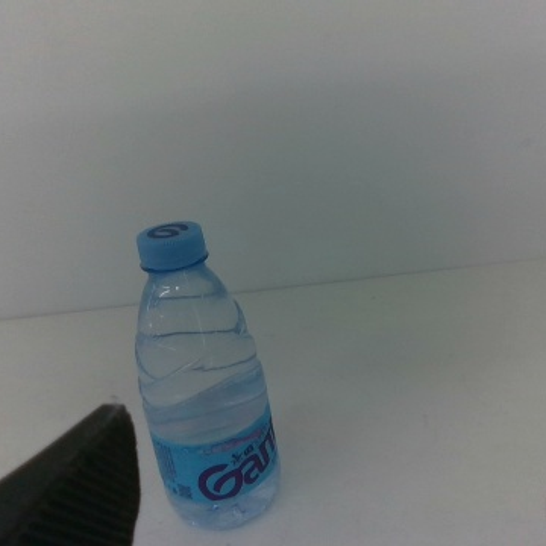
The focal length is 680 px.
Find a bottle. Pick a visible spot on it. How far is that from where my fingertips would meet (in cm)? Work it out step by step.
Where the fingertips would meet: pixel (341, 461), depth ~ 11.9 cm
Bottle: pixel (199, 369), depth ~ 34.2 cm
Forward = object depth - fingertip depth = 34.2 - 11.9 = 22.3 cm
Right of the fingertips ~ -5.7 cm
Down from the fingertips ~ 1.4 cm
Total distance = sqrt(forward**2 + right**2 + down**2) = sqrt(22.3**2 + (-5.7)**2 + 1.4**2) = 23.1 cm
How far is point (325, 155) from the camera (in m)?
0.614
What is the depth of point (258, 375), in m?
0.362
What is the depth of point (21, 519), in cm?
8.0
